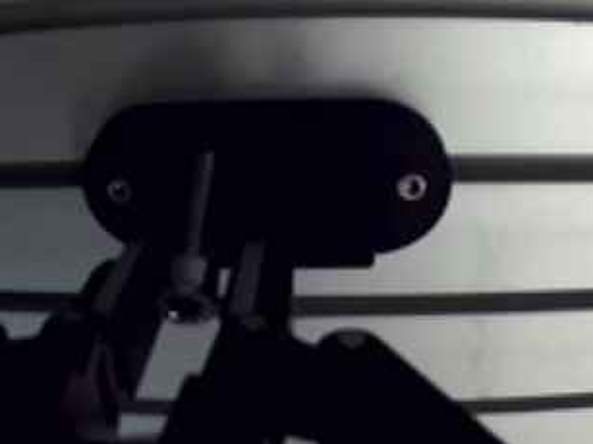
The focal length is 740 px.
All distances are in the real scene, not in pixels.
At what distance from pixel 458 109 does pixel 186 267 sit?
8.5 centimetres

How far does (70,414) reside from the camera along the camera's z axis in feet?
0.373

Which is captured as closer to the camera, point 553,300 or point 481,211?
point 481,211

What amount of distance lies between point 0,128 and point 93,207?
3.9 cm

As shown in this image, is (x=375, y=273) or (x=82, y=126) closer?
(x=82, y=126)

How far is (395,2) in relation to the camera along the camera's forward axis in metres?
0.188

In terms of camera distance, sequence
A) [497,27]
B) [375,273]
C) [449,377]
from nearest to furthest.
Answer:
[497,27], [375,273], [449,377]

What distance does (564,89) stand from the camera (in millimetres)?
193

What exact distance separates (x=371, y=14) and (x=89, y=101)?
0.270 ft

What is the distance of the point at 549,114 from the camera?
7.76 inches

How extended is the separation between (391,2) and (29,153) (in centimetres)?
11.4

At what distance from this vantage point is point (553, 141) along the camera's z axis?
0.201 meters

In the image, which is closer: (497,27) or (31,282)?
(497,27)

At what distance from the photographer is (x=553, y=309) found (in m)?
0.237

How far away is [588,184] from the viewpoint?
20.9 centimetres

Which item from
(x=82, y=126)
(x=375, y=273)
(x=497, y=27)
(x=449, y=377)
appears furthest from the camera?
(x=449, y=377)

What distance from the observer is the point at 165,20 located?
0.191 m

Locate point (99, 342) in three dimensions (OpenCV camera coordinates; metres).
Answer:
(-0.036, 0.022, 0.132)

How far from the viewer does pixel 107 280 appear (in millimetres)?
158

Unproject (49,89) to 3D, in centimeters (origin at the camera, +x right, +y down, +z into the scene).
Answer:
(-7.1, -3.7, 20.2)

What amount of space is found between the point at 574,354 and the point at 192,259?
0.147 m

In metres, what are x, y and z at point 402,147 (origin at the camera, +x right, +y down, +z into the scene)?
(0.028, -0.020, 0.194)

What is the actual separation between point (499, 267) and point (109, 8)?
0.460 feet
